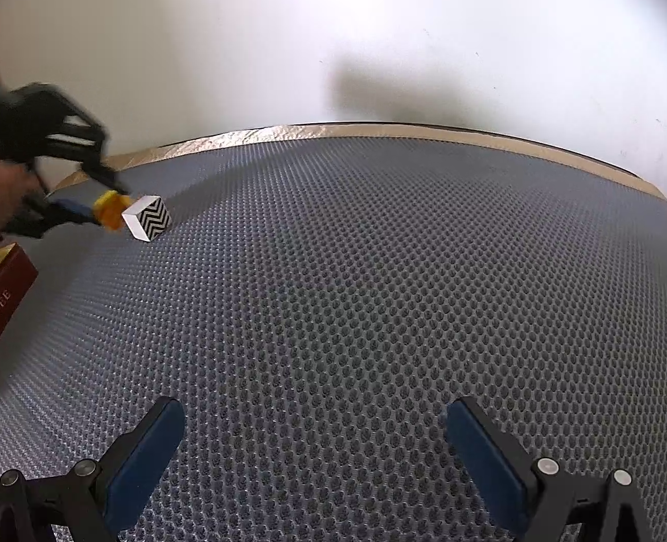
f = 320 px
Point 515,322 appears at a camera distance of 15.6 cm.
The distance of point 515,322 from point 134,144 is about 70.1 cm.
From where the picture was taken, point 134,144 is about 53.5 cm away.
The depth of point 89,407 is 15.0 cm.
The camera sees point 131,181 at a depth of 37.9 cm.
Looking through the camera, point 382,147 is about 34.8 cm away.
